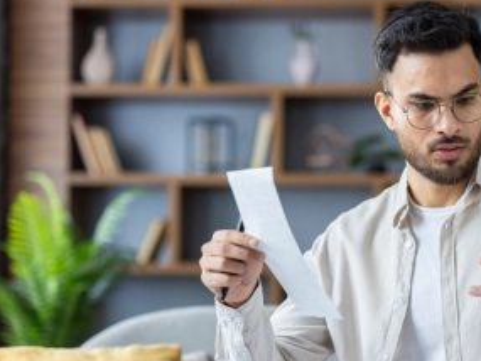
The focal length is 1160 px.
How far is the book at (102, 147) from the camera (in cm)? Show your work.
Edge pixels: (96, 125), (113, 174)
True size ≈ 22.1 cm
Size in pixels = √((113 − 96)² + (174 − 125)²) = 52 px
Distance = focal length × true size ÷ size in pixels = 1160 × 22.1 ÷ 52 = 493.0 cm
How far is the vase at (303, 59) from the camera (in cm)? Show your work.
Edge pixels: (308, 40), (298, 85)
True size ≈ 19.4 cm
Size in pixels = √((308 − 298)² + (85 − 40)²) = 46 px
Distance = focal length × true size ÷ size in pixels = 1160 × 19.4 ÷ 46 = 489.2 cm
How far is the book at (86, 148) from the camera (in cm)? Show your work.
Edge pixels: (73, 113), (96, 176)
True size ≈ 28.5 cm
Size in pixels = √((96 − 73)² + (176 − 113)²) = 67 px
Distance = focal length × true size ÷ size in pixels = 1160 × 28.5 ÷ 67 = 493.4 cm
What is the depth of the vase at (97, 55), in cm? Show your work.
Edge pixels: (97, 26), (97, 84)
True size ≈ 24.5 cm
Size in pixels = 84 − 26 = 58 px
Distance = focal length × true size ÷ size in pixels = 1160 × 24.5 ÷ 58 = 490.0 cm
